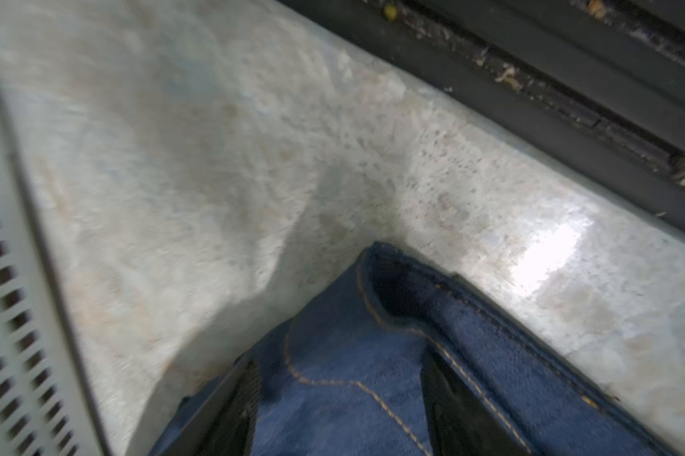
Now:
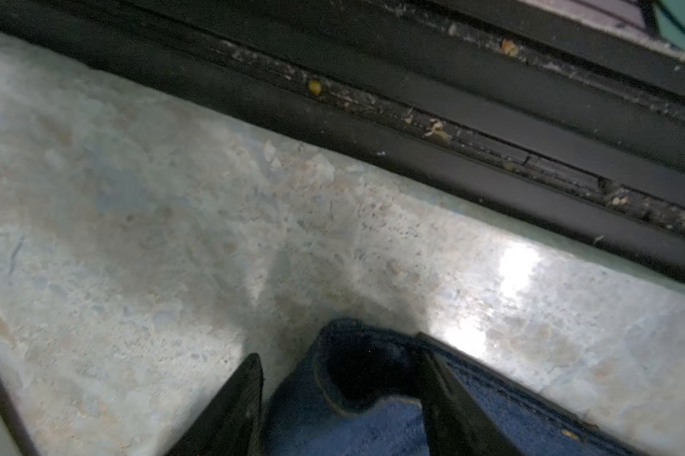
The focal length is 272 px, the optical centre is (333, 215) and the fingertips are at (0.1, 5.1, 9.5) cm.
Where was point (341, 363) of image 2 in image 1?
[379, 281]
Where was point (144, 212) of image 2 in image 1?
[209, 108]
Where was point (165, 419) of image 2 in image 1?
[194, 319]
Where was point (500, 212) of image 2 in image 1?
[565, 163]
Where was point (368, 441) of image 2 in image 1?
[385, 374]
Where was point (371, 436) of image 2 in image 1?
[389, 369]
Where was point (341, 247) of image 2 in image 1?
[395, 172]
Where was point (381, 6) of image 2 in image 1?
out of view
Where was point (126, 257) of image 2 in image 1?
[184, 152]
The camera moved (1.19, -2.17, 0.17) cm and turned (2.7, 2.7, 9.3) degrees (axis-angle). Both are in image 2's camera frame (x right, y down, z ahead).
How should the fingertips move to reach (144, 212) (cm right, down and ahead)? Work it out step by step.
In image 1: (209, 108)
Lens distortion: small, but non-square pixels can throw off triangulation
Depth: about 9.2 cm
Right of the camera = (x - centre x) * depth / focal length = (144 - 333) * 9.2 / 272 = -6.4 cm
Down from the camera = (y - centre y) * depth / focal length = (212 - 215) * 9.2 / 272 = -0.1 cm
From the fingertips = (right, down, depth) - fingertips = (-6.4, -0.1, 9.2) - (0.1, 5.1, 9.5) = (-6.5, -5.2, -0.3) cm
Between the fingers? no
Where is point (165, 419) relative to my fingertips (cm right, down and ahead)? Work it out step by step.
In image 1: (194, 319)
Lens distortion: small, but non-square pixels can throw off triangulation
Depth: about 11.9 cm
Right of the camera: about -7.4 cm
Down from the camera: about 8.4 cm
From the fingertips = (right, down, depth) - fingertips = (-7.4, 8.4, 11.9) - (0.1, 5.1, 9.5) = (-7.5, 3.3, 2.4) cm
Between the fingers? no
